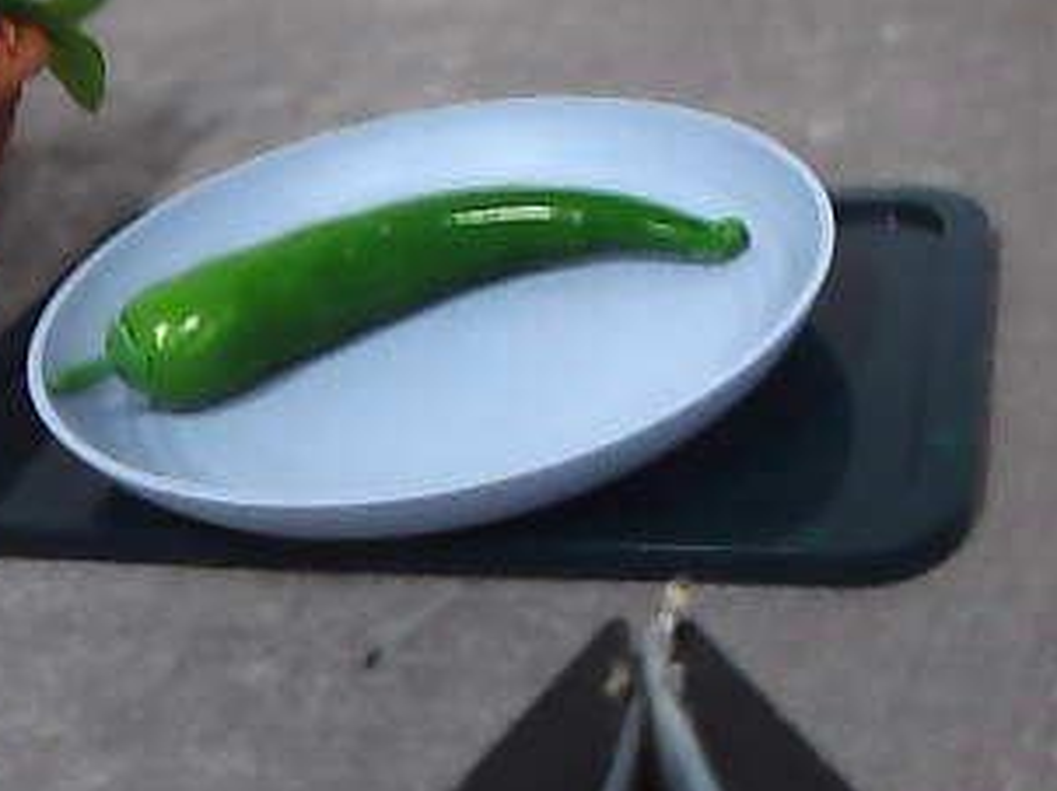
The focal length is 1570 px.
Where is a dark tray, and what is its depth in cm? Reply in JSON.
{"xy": [841, 474], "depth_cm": 34.5}
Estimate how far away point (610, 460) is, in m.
0.32
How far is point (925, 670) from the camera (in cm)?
29.7
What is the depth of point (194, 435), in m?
0.38
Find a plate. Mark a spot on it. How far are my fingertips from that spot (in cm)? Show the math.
Where the fingertips would meet: at (646, 659), depth ≈ 13.4 cm
Plate: at (484, 411), depth ≈ 37.9 cm
Ahead = object depth − fingertip depth = 37.9 − 13.4 = 24.5 cm
Right of the fingertips ≈ -3.9 cm
Down from the fingertips ≈ -1.2 cm
Total distance = √(ahead² + right² + down²) = √(24.5² + (-3.9)² + (-1.2)²) = 24.8 cm
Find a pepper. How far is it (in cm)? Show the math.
Location: (204, 334)
Edges: (61, 368), (658, 203)
Size in pixels = √((658 − 61)² + (368 − 203)²) = 619 px
Real size ≈ 15.6 cm
Depth = focal length × real size ÷ size in pixels = 1570 × 15.6 ÷ 619 = 39.6 cm
